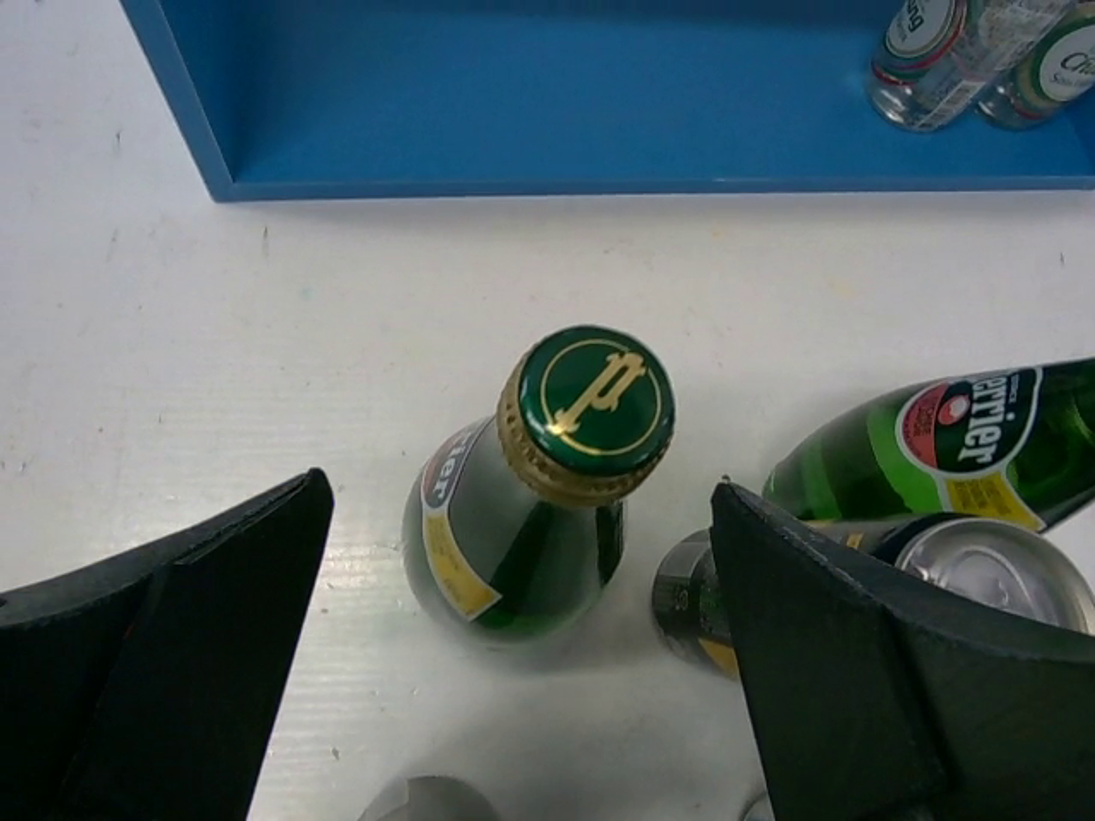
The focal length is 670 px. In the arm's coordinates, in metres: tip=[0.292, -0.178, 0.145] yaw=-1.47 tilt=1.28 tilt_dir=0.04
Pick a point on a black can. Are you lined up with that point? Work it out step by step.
Black can: at (984, 573)
Where the gripper would land, going straight down: (518, 494)
Error right in the picture ≈ 0.099 m
Error up in the picture ≈ -0.017 m
Picture right, in the arm's axes = (cos(yaw), sin(yaw)) = (cos(-1.47), sin(-1.47)) = (0.101, -0.995)
Picture up, in the arm's axes = (-sin(yaw), cos(yaw)) = (0.995, 0.101)
Move = error right × picture right + error up × picture up = 0.099 × (0.101, -0.995) + (-0.017) × (0.995, 0.101) = (-0.007, -0.100) m
New position = tip + move = (0.292, -0.178) + (-0.007, -0.100) = (0.285, -0.278) m
Distance to move = √((-0.007)² + (-0.100)²) = 0.100 m
Lined up (within 0.02 m)? 0.100 ≥ 0.02, so no
